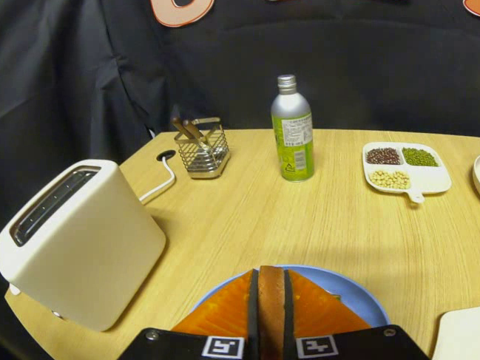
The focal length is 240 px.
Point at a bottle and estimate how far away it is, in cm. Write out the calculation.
Location: (292, 125)
Edges: (273, 129), (312, 125)
Apparent size = sqrt((312 - 273)**2 + (129 - 125)**2) = 39 px
Real size ~ 6.2 cm
Distance = focal length * real size / apparent size = 240 * 6.2 / 39 = 38.2 cm
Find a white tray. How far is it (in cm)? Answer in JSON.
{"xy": [430, 180], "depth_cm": 35.2}
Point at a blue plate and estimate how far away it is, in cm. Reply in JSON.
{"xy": [335, 284], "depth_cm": 21.7}
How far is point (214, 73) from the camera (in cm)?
69.1
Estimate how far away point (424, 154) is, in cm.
41.7
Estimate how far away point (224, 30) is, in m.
0.570
